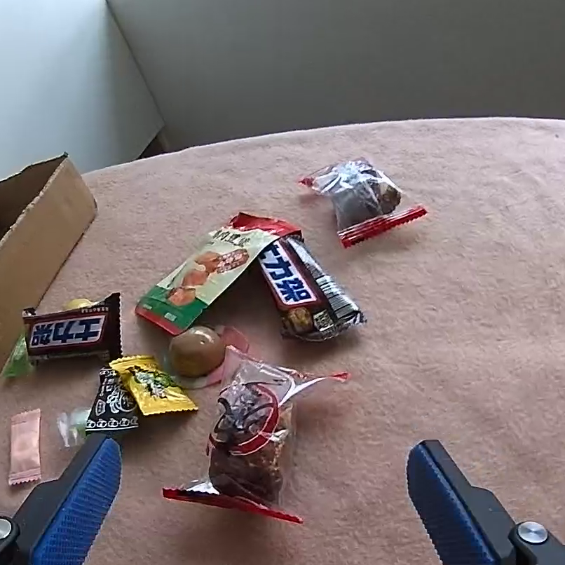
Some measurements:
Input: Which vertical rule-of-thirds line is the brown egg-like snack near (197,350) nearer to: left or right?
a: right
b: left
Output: b
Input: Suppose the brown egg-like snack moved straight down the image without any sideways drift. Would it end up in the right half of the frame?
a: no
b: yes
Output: a
